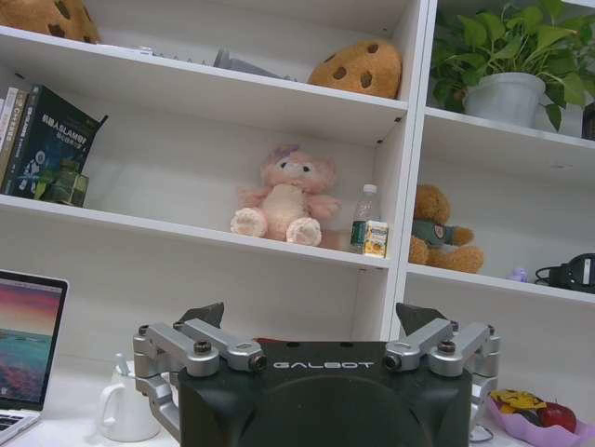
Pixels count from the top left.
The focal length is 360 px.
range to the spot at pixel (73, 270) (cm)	90
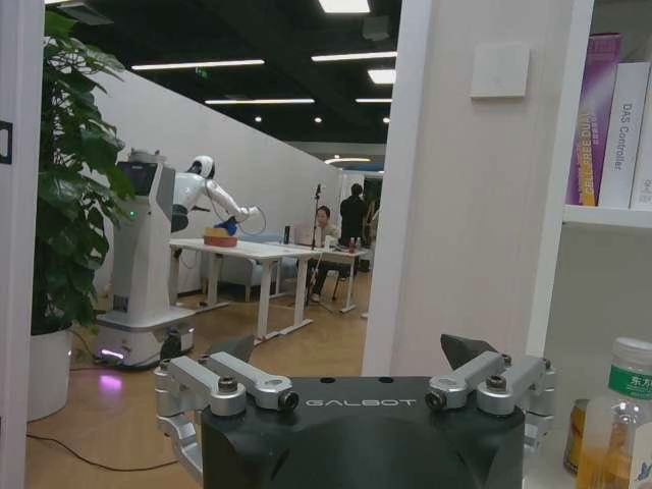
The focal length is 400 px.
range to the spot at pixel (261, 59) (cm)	635
